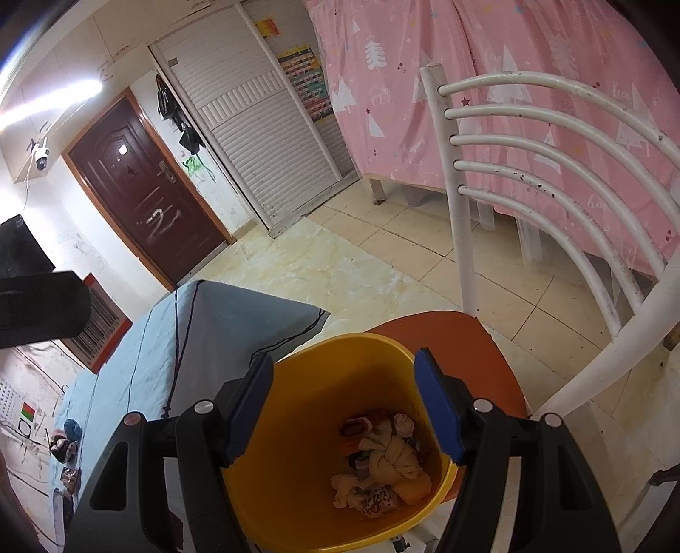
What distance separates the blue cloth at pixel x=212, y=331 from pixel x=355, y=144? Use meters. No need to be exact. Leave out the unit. 1.48
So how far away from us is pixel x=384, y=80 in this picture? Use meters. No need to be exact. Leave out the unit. 0.93
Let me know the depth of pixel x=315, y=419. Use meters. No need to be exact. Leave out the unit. 0.34
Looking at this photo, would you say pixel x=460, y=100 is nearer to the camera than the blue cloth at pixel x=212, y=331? Nope.
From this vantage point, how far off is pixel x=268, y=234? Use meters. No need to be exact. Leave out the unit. 2.14
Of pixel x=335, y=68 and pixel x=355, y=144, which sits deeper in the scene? pixel x=355, y=144
